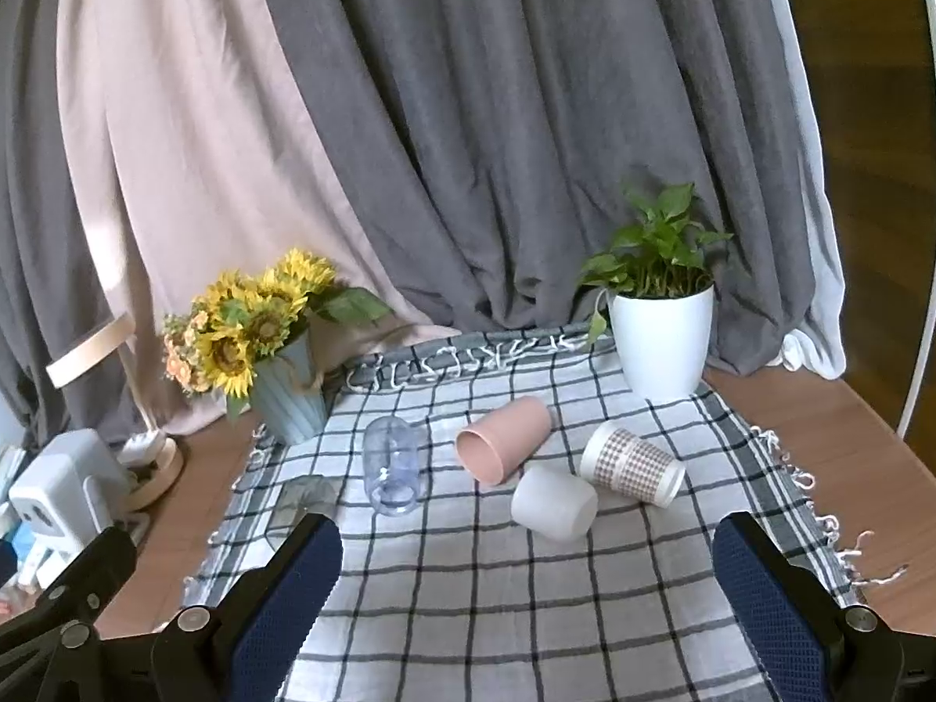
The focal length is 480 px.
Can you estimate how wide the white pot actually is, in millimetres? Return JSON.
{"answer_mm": 119}
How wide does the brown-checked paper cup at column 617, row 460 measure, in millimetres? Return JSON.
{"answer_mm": 58}
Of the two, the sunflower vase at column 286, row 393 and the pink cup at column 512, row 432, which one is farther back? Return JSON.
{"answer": "sunflower vase"}
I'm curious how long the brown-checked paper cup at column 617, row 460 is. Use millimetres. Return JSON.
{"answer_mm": 101}
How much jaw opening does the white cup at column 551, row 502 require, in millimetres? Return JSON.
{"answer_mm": 80}
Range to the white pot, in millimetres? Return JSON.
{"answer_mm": 562}
